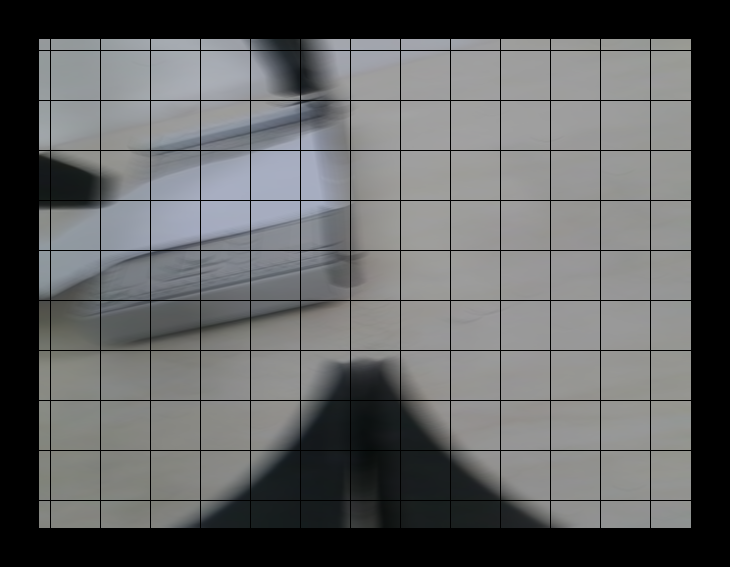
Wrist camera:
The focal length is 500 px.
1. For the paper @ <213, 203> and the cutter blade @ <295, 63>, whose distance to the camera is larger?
paper
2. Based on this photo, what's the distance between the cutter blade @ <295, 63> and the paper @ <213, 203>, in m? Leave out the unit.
0.129
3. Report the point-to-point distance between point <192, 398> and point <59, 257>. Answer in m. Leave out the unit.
0.165
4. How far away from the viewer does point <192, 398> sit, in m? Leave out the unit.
0.319
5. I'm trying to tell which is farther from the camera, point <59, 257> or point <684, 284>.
point <59, 257>
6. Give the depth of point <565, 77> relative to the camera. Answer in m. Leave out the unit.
0.495
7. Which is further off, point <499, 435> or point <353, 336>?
point <353, 336>
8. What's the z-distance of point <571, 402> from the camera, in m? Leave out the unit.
0.266
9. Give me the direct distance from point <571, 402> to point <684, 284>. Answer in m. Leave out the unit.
0.108
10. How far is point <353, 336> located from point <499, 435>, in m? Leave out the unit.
0.108
